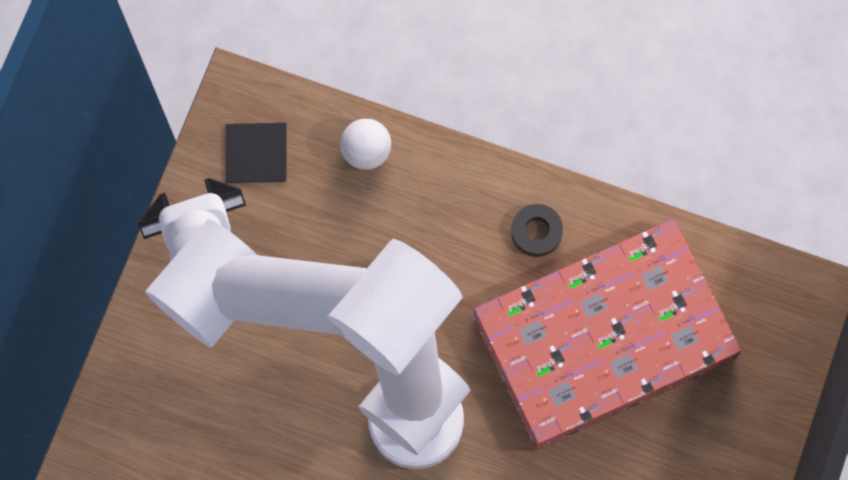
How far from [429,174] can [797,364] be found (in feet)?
1.767

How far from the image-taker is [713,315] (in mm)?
2592

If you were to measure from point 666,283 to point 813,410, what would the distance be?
25.1 centimetres

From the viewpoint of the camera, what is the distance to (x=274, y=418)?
2622 millimetres

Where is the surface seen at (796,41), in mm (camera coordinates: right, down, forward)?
(656, -349, 3602)

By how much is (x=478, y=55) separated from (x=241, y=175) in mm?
990

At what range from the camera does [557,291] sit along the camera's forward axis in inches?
102.45

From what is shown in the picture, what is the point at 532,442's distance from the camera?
2.608 metres

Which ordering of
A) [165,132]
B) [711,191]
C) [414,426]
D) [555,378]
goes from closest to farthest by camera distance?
[414,426], [555,378], [165,132], [711,191]

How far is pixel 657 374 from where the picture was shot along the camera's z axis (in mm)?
2574

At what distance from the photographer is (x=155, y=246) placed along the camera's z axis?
8.800 feet

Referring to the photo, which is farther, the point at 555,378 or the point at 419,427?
the point at 555,378

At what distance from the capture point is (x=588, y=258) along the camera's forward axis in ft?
8.572

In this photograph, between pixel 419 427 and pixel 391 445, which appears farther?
pixel 391 445

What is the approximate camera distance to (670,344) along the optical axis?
8.475 ft

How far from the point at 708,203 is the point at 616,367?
100.8 centimetres

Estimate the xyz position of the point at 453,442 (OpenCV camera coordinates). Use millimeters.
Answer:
(37, 255, 2578)
